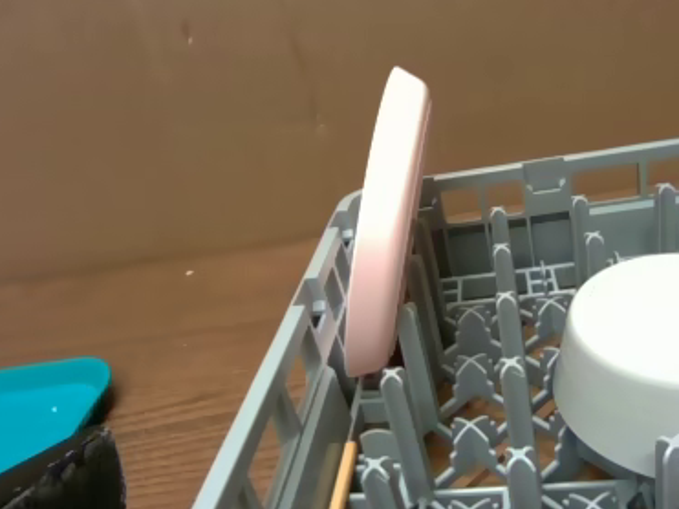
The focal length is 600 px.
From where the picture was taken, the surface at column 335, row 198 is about 64 centimeters away.
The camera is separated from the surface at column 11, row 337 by 62 centimeters.
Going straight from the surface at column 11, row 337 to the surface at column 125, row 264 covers 14 centimeters.
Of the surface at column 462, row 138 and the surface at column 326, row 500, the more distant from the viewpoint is the surface at column 462, row 138.
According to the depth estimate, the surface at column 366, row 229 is 27 centimeters from the camera.
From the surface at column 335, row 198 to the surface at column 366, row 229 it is 37 centimeters.
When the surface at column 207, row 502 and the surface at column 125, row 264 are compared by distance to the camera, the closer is the surface at column 207, row 502.
